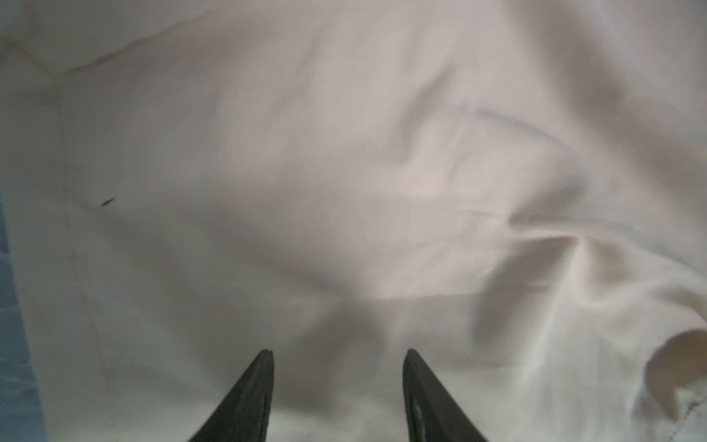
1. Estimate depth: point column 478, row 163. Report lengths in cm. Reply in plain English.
In camera coordinates, point column 478, row 163 has a depth of 12.4 centimetres.
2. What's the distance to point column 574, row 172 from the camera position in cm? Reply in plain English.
The z-distance from the camera to point column 574, row 172 is 13.1 centimetres.
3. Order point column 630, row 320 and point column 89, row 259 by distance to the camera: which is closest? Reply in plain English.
When point column 630, row 320 and point column 89, row 259 are compared by distance to the camera, the closer is point column 89, row 259.
